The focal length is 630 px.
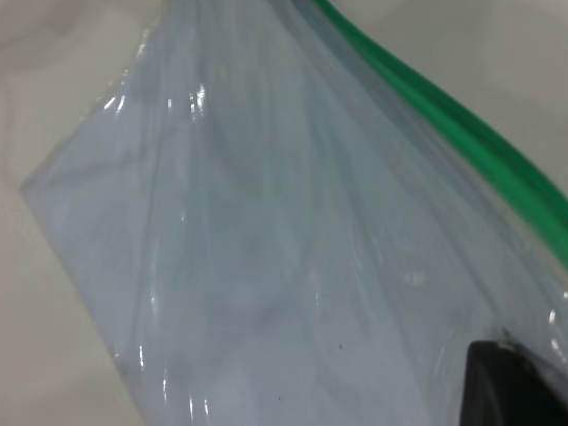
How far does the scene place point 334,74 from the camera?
26.9cm

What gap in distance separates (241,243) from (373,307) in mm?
62

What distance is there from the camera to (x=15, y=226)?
0.35m

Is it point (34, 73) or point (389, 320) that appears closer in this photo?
point (389, 320)

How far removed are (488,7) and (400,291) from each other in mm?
138

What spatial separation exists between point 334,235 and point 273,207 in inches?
1.21

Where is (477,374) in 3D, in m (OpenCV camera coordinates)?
(0.034, 0.029, 0.114)

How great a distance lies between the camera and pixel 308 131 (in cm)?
26.8

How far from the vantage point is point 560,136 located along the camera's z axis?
255mm

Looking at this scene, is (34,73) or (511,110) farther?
(34,73)

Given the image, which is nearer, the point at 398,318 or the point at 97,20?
the point at 398,318

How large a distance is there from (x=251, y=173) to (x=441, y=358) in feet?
0.36

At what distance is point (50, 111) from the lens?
1.193 feet

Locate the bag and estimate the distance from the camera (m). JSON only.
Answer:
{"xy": [259, 250], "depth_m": 0.264}

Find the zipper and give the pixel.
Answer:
(447, 115)

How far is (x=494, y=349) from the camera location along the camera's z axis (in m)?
0.12

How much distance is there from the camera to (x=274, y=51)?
0.931 feet

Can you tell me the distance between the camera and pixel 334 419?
0.23 meters

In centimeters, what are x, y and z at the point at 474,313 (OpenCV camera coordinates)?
(6.7, 3.6, 22.6)
